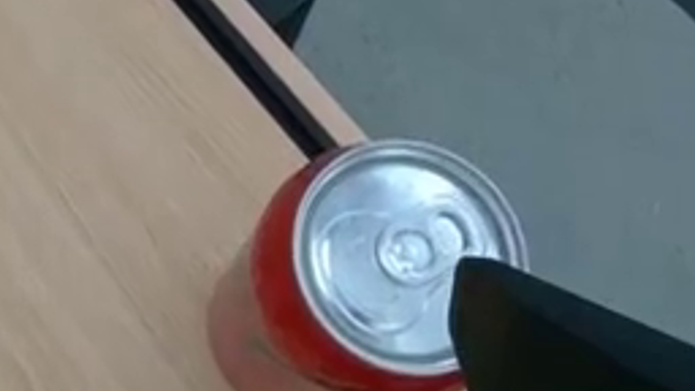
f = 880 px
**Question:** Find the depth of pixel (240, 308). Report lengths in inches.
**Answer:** roughly 12 inches

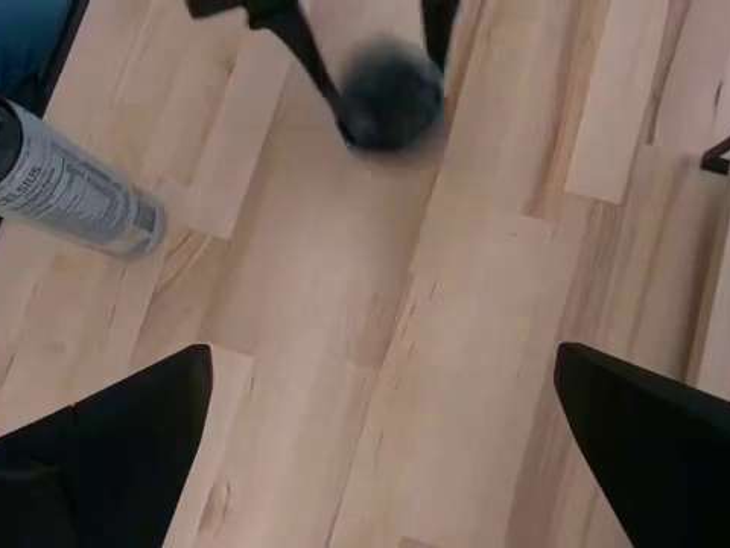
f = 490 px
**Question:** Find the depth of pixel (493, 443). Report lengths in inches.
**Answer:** roughly 14 inches

